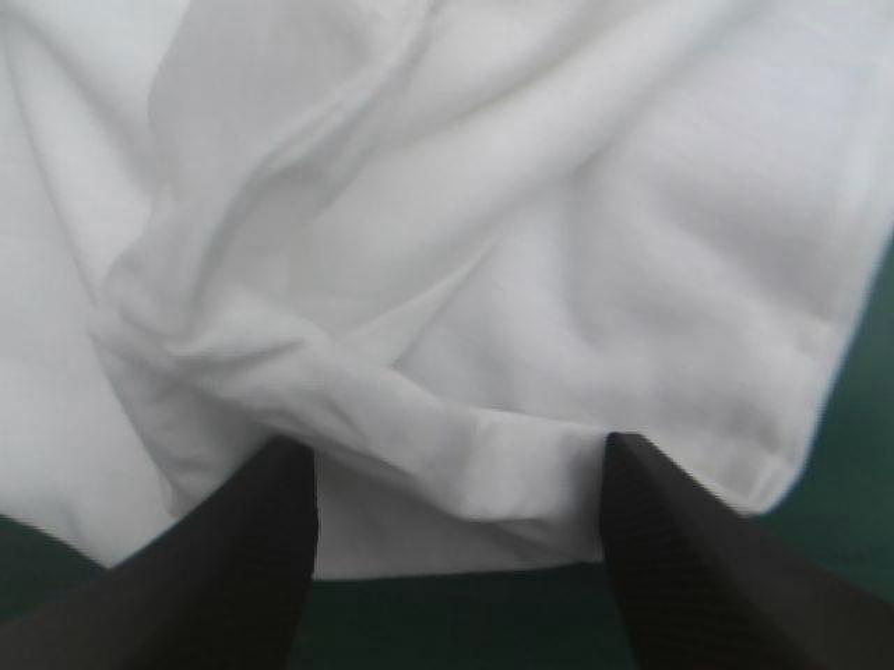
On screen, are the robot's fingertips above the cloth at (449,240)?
no
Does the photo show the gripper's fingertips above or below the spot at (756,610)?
above
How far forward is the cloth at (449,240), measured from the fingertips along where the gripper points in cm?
1.9 centimetres
